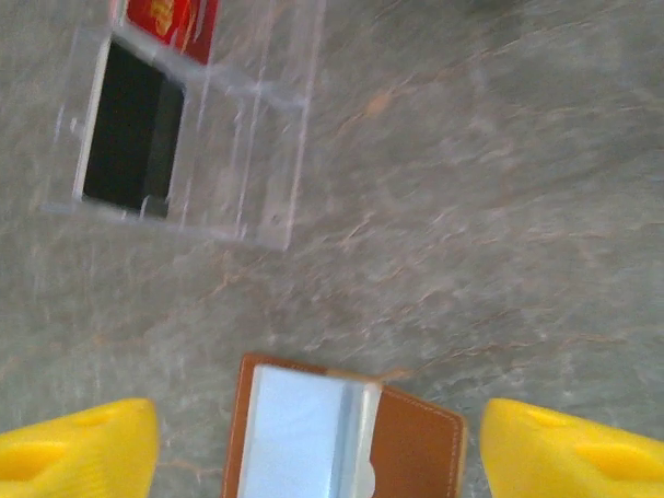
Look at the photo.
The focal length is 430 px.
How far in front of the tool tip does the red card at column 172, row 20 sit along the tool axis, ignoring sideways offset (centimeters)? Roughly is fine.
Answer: 21 centimeters.
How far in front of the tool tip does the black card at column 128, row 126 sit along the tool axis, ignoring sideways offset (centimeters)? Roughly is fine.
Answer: 17 centimeters.
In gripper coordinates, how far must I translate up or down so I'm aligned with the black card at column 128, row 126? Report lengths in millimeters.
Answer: The up/down offset of the black card at column 128, row 126 from the tool axis, in the gripper's frame, is 36 millimeters up.
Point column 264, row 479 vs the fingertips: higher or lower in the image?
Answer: In the image, point column 264, row 479 appears lower than the fingertips.
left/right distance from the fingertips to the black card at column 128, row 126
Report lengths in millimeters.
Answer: Roughly 105 millimeters left for the black card at column 128, row 126.
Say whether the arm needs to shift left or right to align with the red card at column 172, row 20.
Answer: It's left for the red card at column 172, row 20.
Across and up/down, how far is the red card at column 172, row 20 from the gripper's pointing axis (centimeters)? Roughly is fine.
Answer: The in-plane displacement from the gripper axis to the red card at column 172, row 20 amounts to 8 centimeters left and 9 centimeters up.
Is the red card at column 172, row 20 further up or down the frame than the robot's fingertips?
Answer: The red card at column 172, row 20 is further up in the frame.
